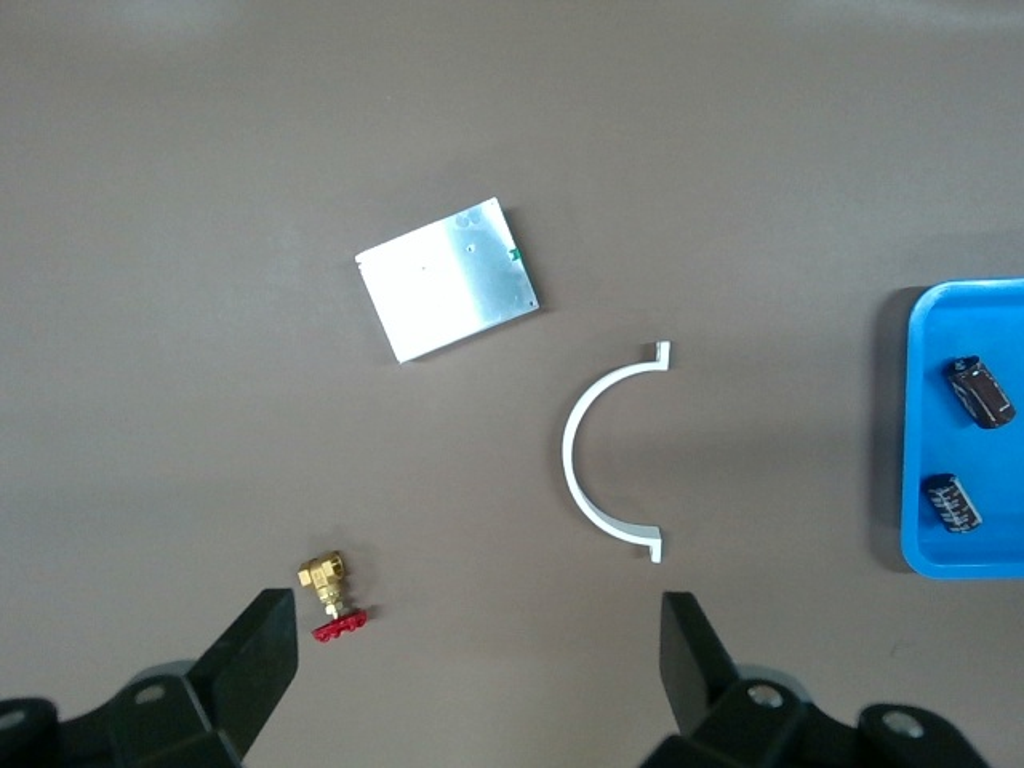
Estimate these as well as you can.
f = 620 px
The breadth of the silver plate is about 12.8 centimetres.
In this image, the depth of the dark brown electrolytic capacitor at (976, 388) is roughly 52.4 centimetres.
